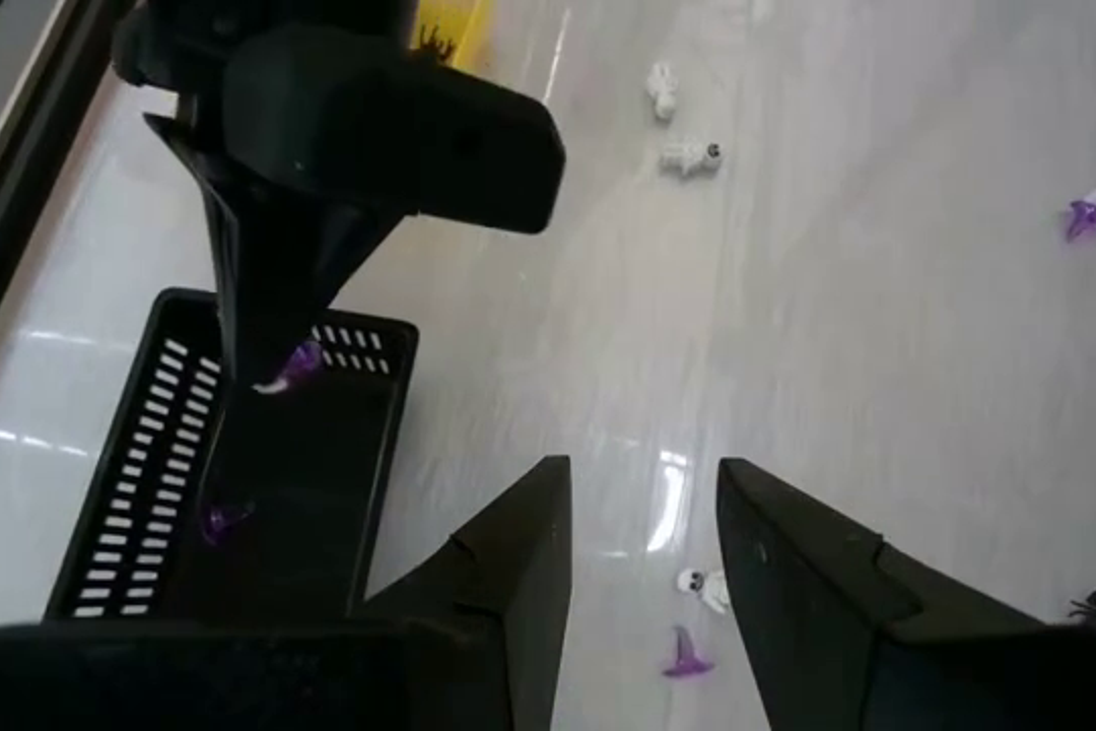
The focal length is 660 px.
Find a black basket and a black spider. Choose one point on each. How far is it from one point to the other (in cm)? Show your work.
Black basket: pixel (287, 453), depth ≈ 31.1 cm
Black spider: pixel (1090, 608), depth ≈ 32.7 cm
Gap across the image ≈ 40.4 cm
Depth gap = 32.7 − 31.1 = 1.6 cm
Straight-line distance = √(gap across the image² + depth gap²) = √(40.4² + 1.6²) = 40.4 cm
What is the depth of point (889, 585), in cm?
6.5
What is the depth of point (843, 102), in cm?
40.4
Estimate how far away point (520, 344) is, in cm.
34.1
